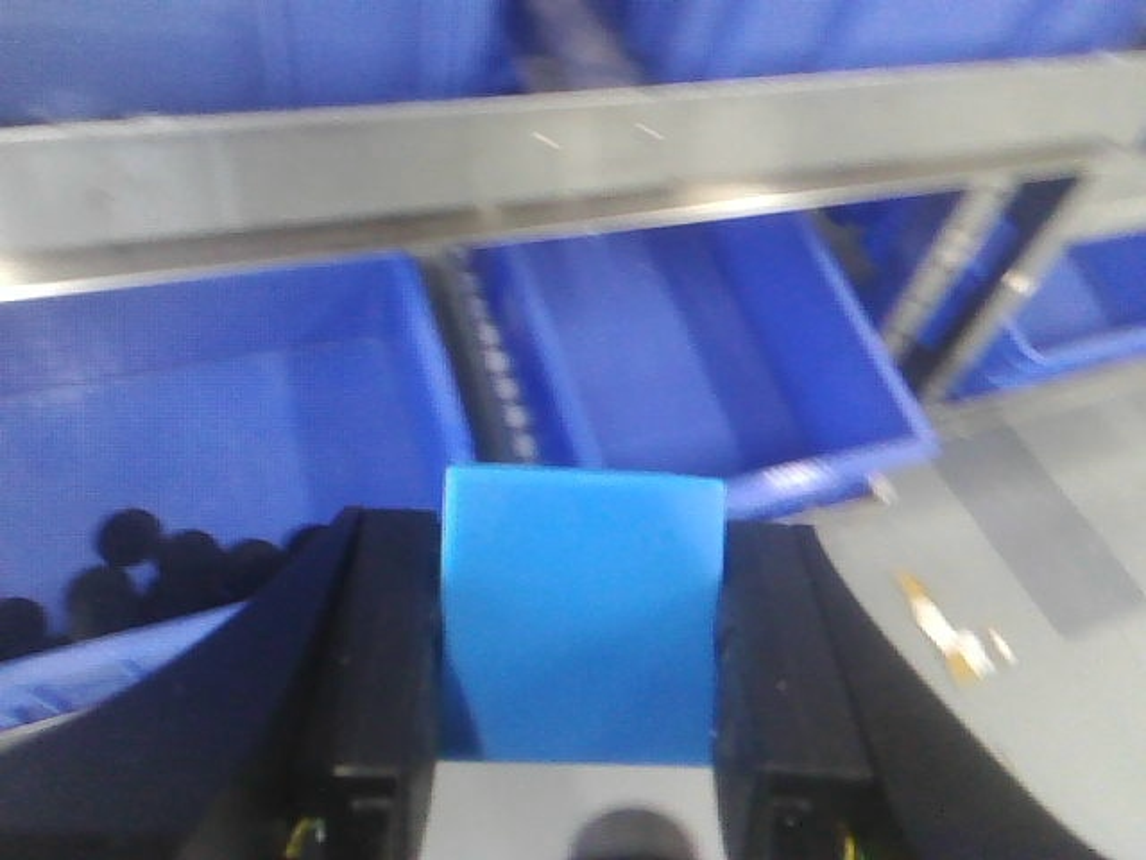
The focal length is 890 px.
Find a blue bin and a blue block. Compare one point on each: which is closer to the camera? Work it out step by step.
Blue bin: at (713, 350), depth ≈ 117.9 cm
Blue block: at (582, 574), depth ≈ 10.2 cm
Depths: 10.2 < 117.9
Closer: blue block
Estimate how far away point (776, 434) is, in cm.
113.1
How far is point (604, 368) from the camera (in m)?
1.127
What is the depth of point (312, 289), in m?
0.909
